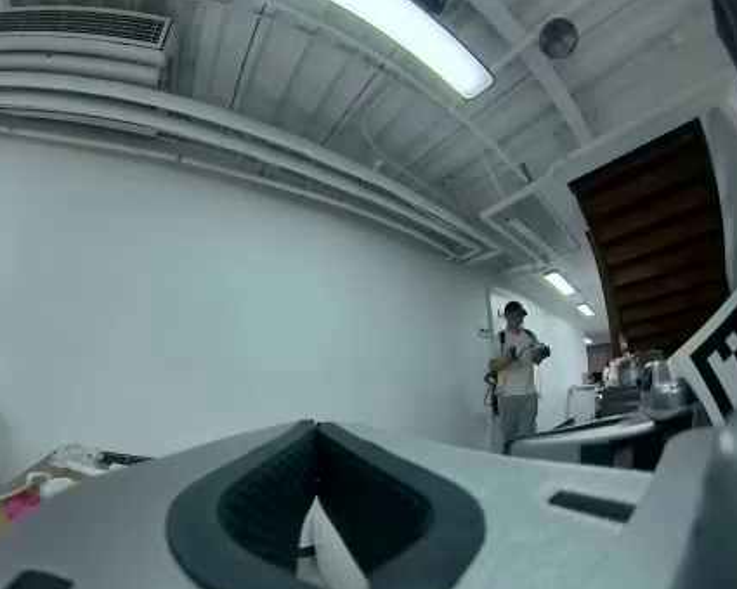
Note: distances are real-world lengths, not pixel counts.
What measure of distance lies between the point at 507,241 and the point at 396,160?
6.389ft

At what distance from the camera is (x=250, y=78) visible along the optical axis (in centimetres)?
128.4

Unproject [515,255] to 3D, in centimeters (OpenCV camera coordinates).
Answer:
(198.0, -51.5, 338.4)

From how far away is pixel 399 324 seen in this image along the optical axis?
7.390 ft

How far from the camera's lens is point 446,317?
269.5 cm

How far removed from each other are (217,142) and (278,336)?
1.29 metres

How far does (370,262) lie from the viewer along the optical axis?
223.4 cm

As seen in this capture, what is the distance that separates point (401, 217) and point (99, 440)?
2.79 meters

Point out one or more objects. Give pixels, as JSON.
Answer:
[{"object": "person", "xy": [515, 368]}]

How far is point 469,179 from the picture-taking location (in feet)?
7.80

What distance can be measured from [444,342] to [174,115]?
2870 millimetres

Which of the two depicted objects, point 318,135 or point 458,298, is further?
point 458,298

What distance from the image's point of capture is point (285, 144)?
1409mm

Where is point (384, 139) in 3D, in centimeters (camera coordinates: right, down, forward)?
(15.8, -122.2, 192.0)

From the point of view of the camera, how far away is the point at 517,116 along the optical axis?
1703mm

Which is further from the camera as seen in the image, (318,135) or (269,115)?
(318,135)

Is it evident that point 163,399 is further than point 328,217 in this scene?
No

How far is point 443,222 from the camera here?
2.46m
